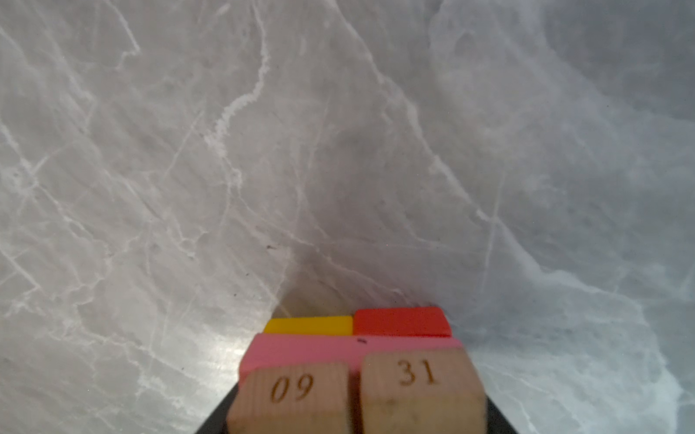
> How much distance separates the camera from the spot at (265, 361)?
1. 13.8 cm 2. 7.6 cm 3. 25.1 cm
2. 7.6 cm
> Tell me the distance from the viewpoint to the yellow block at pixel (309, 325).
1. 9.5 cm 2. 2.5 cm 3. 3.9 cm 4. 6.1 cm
1. 9.5 cm
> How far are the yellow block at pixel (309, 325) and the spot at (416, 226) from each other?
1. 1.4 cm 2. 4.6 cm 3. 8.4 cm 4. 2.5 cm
2. 4.6 cm
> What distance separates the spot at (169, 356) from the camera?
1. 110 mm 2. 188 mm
1. 110 mm
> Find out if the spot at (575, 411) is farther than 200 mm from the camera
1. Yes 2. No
2. No
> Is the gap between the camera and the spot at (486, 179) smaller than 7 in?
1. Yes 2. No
1. Yes
